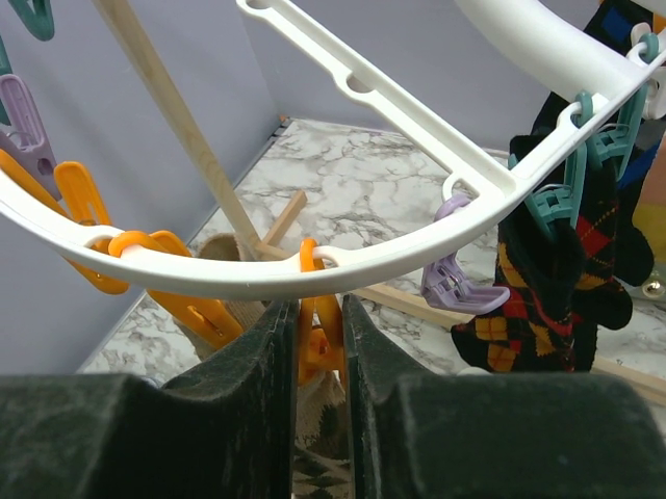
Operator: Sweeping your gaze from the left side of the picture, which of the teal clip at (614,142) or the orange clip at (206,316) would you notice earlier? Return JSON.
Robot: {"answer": "the orange clip"}
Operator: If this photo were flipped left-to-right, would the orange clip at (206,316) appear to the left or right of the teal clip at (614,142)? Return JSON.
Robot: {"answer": "right"}
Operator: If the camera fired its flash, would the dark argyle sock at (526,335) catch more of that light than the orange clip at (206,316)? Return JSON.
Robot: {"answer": "no"}
